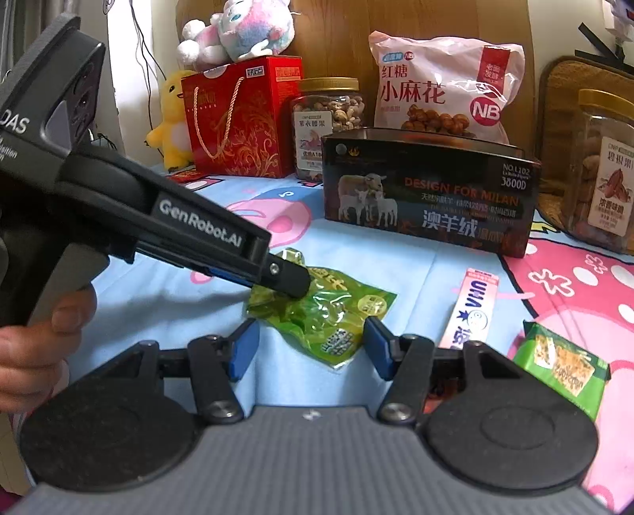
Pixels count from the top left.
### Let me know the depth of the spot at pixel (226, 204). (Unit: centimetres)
About 35.7 cm from the camera.

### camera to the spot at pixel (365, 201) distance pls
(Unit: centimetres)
The depth is 26.9 cm.

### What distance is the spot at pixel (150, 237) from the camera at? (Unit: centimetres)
The spot at pixel (150, 237) sits about 9.7 cm away.

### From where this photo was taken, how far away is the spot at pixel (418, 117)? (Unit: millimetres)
Its depth is about 349 mm.

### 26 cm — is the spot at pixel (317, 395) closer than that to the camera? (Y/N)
Y

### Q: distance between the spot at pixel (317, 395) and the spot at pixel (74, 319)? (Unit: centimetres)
Best guess: 12.9 cm.

